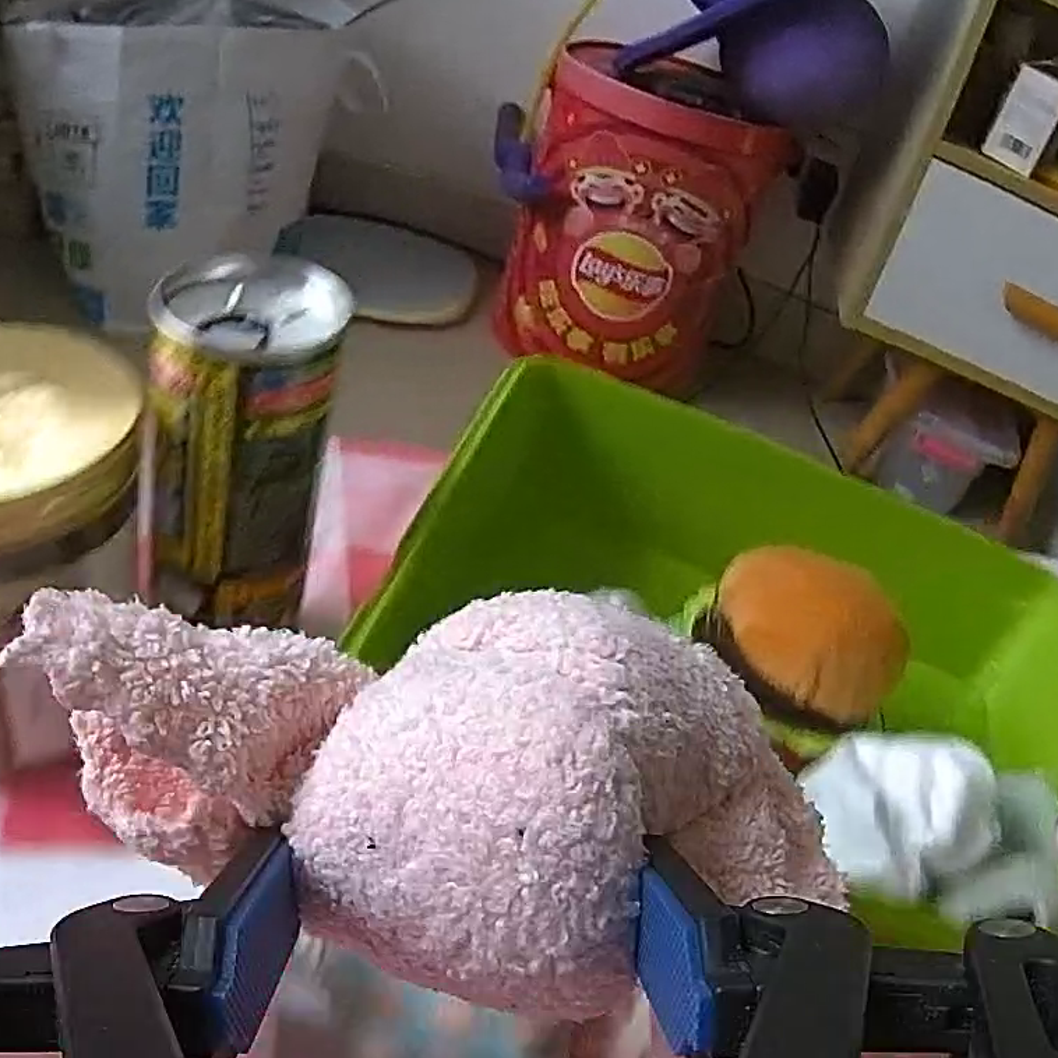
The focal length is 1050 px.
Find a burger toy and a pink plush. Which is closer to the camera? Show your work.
Burger toy: at (814, 634), depth ≈ 30.6 cm
Pink plush: at (514, 780), depth ≈ 12.7 cm
Compare the depths: 12.7 < 30.6
Answer: pink plush
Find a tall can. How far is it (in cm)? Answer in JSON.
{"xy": [242, 431], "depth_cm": 26.1}
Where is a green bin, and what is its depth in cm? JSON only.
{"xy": [612, 487], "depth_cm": 42.0}
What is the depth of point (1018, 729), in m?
0.377
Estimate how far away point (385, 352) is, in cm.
111.0
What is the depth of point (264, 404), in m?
0.257
